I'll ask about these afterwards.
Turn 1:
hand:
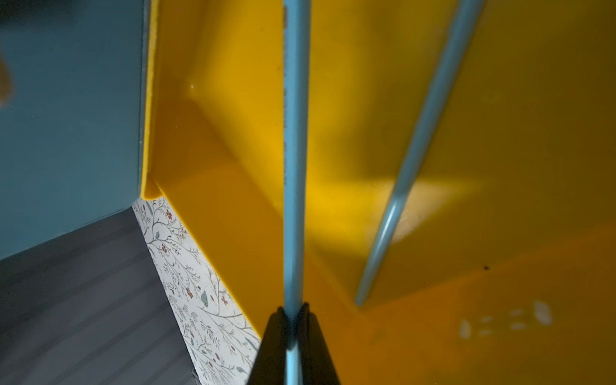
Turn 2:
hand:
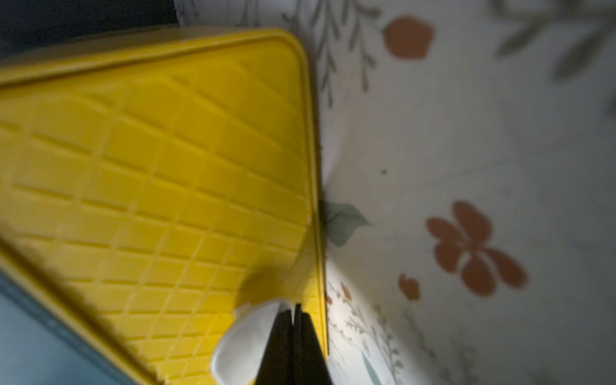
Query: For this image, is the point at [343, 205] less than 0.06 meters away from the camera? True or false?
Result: false
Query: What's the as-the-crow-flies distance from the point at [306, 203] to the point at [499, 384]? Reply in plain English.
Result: The vector from the point at [306, 203] to the point at [499, 384] has a length of 0.059 meters.
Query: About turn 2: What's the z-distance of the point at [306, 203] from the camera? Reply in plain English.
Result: The camera sees the point at [306, 203] at a depth of 0.084 meters.
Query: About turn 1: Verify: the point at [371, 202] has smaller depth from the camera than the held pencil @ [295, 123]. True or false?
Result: false
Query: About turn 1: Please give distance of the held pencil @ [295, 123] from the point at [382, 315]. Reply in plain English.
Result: The straight-line distance between the held pencil @ [295, 123] and the point at [382, 315] is 0.122 meters.
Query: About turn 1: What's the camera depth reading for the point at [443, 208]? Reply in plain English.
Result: The point at [443, 208] is at a depth of 0.109 meters.
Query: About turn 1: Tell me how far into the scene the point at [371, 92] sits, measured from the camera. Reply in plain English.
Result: From where the picture was taken, the point at [371, 92] is about 0.107 meters away.
